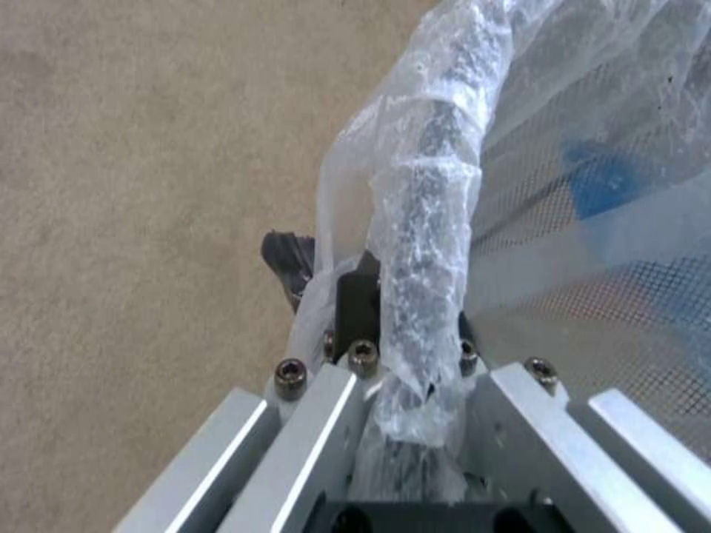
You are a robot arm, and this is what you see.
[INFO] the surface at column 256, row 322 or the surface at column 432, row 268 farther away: The surface at column 256, row 322
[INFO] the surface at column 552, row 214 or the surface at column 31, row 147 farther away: The surface at column 31, row 147
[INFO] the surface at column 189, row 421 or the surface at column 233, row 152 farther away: The surface at column 233, row 152
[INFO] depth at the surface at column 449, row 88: 9.6cm
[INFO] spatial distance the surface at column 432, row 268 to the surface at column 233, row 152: 52.0cm
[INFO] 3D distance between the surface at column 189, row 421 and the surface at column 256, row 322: 11.5cm
